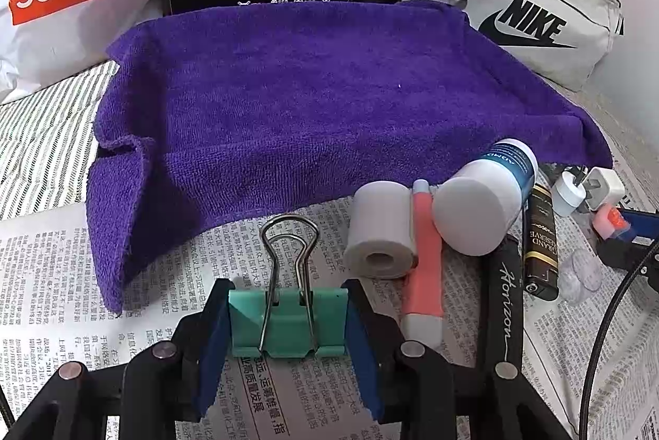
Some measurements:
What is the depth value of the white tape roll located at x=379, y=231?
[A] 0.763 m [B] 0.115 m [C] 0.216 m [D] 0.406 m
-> [B]
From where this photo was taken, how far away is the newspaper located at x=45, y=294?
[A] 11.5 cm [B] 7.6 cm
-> [A]
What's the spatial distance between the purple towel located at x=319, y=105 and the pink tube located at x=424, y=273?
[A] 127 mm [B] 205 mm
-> [A]
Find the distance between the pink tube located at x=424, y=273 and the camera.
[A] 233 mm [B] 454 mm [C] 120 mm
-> [C]
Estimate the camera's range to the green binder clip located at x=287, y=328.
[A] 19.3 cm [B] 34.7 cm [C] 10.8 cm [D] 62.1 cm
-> [C]
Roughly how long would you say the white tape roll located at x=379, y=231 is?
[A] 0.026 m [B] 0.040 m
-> [B]
